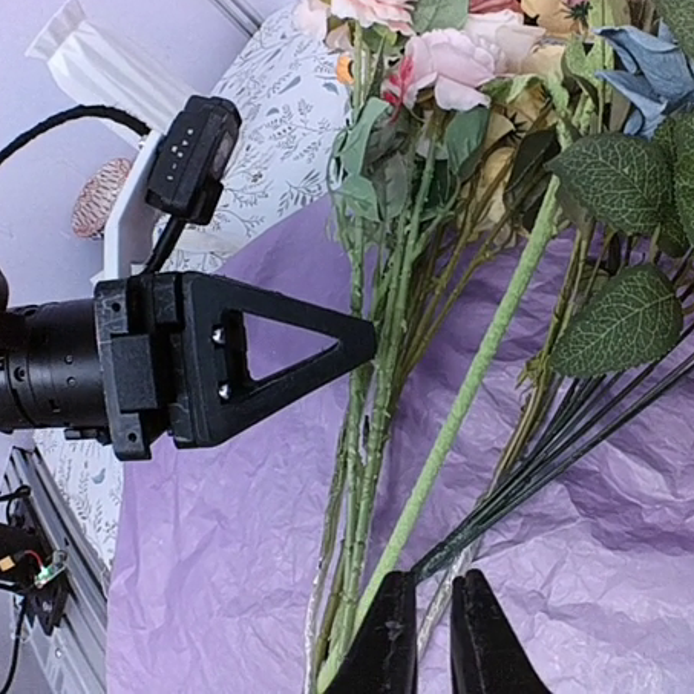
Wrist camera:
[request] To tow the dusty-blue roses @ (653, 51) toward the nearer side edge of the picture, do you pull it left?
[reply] no
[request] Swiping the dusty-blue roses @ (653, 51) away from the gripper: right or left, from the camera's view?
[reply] right
